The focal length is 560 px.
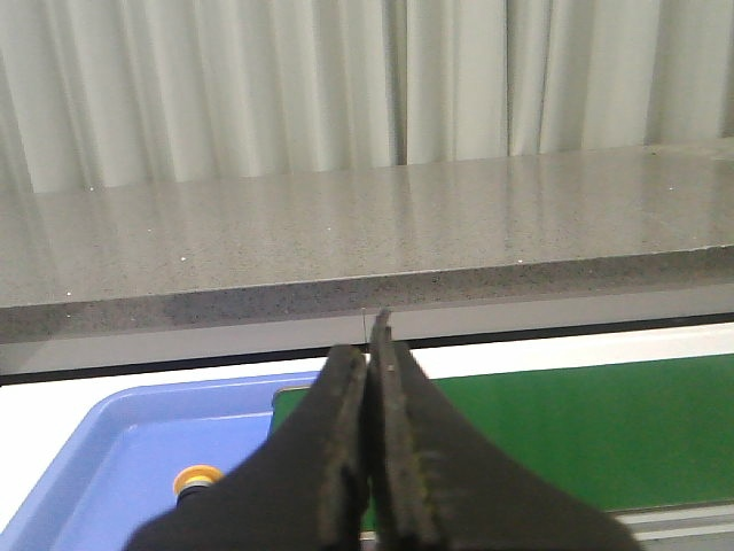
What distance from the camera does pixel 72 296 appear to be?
629mm

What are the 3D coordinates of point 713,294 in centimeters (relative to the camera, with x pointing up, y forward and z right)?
(-5.0, 64.2, 39.1)

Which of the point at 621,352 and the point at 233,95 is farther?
the point at 233,95

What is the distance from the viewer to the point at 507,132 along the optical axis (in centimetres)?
122.3

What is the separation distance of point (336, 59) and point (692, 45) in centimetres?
74.3

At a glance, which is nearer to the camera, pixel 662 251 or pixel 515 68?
pixel 662 251

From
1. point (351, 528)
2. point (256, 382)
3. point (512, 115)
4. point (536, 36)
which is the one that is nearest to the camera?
point (351, 528)

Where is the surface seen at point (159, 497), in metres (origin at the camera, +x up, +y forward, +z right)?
(-0.197, 0.453, -0.166)

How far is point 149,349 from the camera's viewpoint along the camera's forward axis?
646mm

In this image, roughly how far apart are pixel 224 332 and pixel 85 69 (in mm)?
768

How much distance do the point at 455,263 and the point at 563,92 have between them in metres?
0.734

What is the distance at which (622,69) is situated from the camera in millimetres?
1195

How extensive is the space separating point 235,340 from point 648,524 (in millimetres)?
453

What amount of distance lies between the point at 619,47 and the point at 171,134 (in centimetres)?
95.3

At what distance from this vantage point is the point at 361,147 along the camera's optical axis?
123.6 cm

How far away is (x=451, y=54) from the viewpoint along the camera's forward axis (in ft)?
3.823

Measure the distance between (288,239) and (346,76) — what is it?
54.3 cm

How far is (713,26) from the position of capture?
3.802ft

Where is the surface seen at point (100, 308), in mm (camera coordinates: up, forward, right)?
(-64, 620, -293)

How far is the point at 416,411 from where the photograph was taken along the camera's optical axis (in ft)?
0.275

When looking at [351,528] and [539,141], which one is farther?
[539,141]

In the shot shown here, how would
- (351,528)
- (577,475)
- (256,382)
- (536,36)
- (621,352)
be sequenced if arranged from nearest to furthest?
(351,528) < (577,475) < (256,382) < (621,352) < (536,36)

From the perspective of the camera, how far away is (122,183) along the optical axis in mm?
1224
